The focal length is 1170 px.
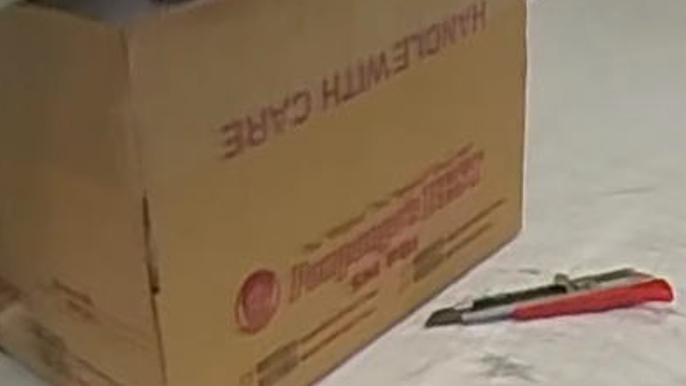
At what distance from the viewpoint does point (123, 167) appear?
0.607 m

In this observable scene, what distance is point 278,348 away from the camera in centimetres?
73.4

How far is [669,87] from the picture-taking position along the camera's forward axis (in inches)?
44.30

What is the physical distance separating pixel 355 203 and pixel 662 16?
64.2 centimetres

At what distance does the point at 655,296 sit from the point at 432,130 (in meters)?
0.210

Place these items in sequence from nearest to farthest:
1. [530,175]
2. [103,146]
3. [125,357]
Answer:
[103,146], [125,357], [530,175]

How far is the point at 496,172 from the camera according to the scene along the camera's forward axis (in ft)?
2.822

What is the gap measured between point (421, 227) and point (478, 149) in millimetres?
71

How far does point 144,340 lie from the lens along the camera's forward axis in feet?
2.205

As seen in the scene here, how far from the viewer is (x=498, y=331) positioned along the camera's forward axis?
817mm

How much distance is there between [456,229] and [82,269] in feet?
0.918

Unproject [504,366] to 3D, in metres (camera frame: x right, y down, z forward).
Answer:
(0.111, 0.118, 0.797)

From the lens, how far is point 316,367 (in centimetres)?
77.2

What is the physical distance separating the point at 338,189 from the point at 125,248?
0.171m

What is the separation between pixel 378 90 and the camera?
71.9 centimetres

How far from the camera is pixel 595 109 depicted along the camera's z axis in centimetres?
107.3

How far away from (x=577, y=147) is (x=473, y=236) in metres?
0.202

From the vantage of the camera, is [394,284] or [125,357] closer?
[125,357]

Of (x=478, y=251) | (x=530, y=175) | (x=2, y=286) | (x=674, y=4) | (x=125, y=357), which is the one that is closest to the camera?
(x=125, y=357)

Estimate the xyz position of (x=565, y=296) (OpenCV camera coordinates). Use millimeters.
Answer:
(159, 74, 830)

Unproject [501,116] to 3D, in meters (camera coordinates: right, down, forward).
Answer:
(0.116, -0.055, 0.842)

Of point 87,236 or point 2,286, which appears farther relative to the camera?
point 2,286
